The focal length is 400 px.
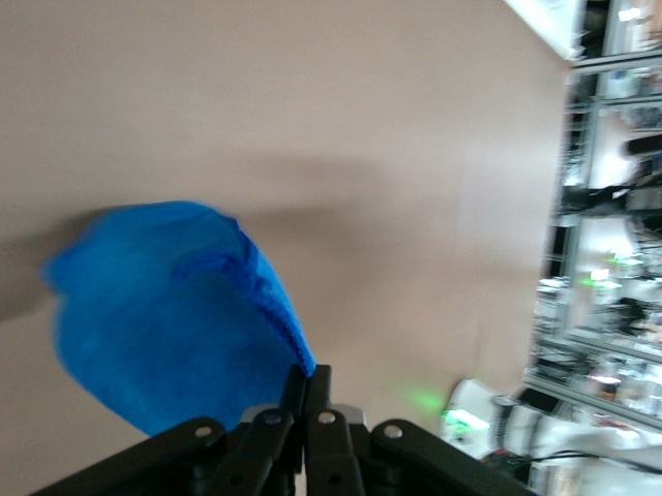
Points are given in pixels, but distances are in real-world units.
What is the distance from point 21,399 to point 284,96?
402 mm

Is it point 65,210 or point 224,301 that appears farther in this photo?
point 65,210

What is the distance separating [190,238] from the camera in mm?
251

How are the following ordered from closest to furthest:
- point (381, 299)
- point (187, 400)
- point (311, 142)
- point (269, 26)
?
1. point (187, 400)
2. point (269, 26)
3. point (311, 142)
4. point (381, 299)

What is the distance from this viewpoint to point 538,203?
1343 millimetres

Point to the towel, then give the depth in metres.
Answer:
[166,310], 0.215 metres

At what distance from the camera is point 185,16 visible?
38.3 centimetres

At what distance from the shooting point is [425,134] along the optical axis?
74.0cm

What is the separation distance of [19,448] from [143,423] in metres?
0.23

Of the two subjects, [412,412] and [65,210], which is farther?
[412,412]

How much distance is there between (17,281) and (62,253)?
0.04 metres

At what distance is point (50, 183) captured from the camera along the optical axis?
0.32 metres

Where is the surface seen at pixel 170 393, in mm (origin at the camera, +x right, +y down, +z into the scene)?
(-82, 70, 199)

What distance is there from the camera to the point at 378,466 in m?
0.11

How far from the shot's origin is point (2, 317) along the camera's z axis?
0.31 metres

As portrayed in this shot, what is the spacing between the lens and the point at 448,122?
79.8cm

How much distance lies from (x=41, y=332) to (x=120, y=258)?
0.468 ft

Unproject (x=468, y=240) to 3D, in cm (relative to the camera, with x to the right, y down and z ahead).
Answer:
(31.9, -2.9, 95.6)
